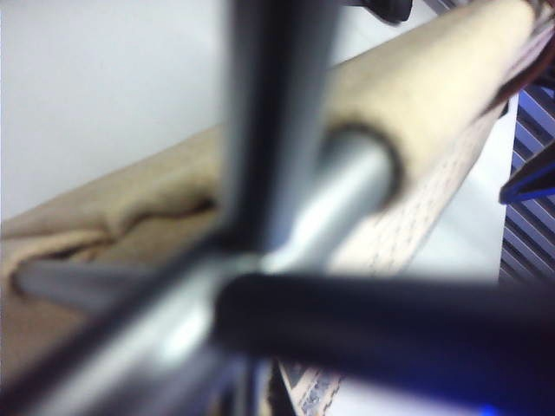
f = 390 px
From the camera, how far is the point at (x=354, y=44) in inches? Tell me briefly.
Answer:
It's 13.8 inches away.
How far back from the lens is the point at (x=10, y=56) in inches? Tell me briefly.
Answer:
The point at (x=10, y=56) sits about 7.2 inches away.
How far from the camera would you say the point at (x=55, y=71) is in inches? Tell me briefly.
Answer:
7.6 inches, roughly.
What's the camera depth reading for the point at (x=154, y=94) in inches? Tell me briefly.
Answer:
Roughly 8.5 inches from the viewpoint.
what depth is the point at (x=214, y=80) at
Report lengths in inches. Tell me briefly.
Answer:
About 9.6 inches from the camera.
